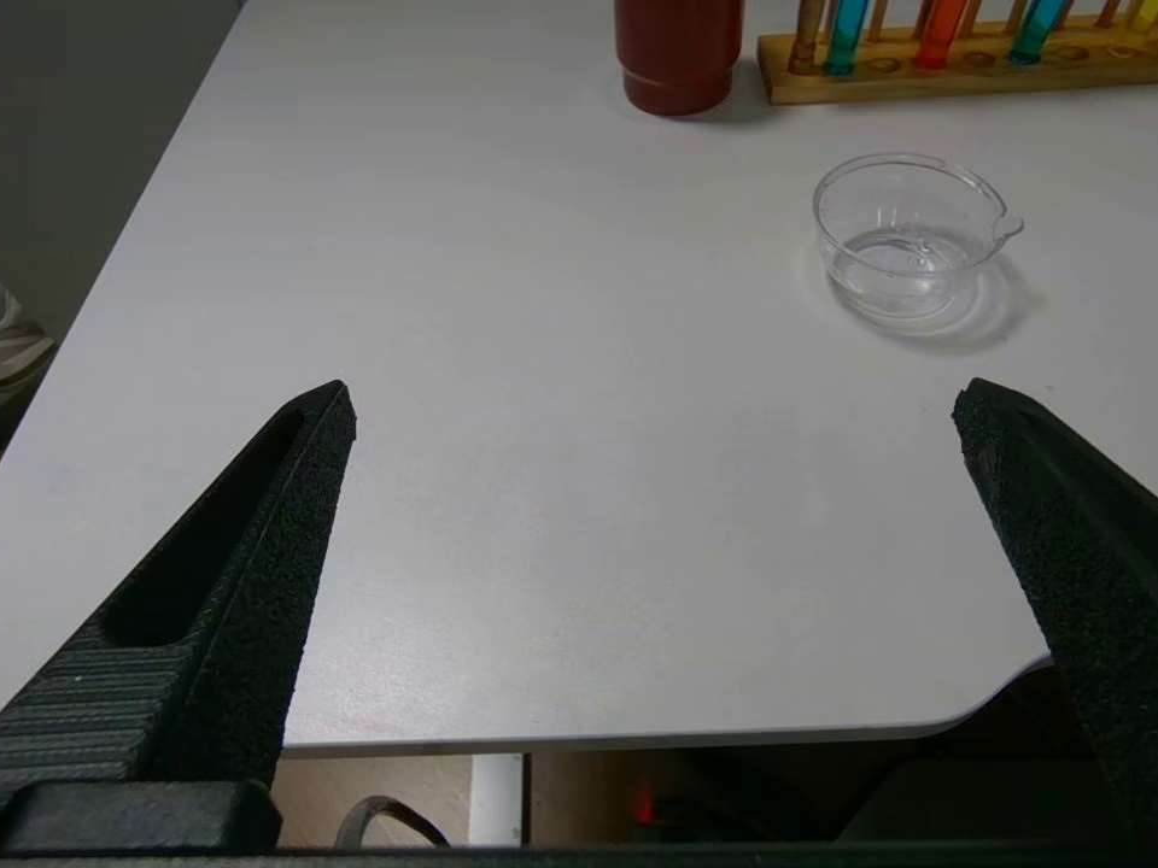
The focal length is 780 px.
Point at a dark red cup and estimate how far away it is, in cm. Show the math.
Position in the image: (662, 80)
Endpoints: (619, 57), (737, 57)
Apparent size = 737 − 619 = 118 px
True size ≈ 7.2 cm
Distance from the camera = focal length × true size ÷ apparent size = 780 × 7.2 ÷ 118 = 47.6 cm
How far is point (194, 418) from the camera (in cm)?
35.9
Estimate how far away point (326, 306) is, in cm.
39.5
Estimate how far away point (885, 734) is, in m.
0.263
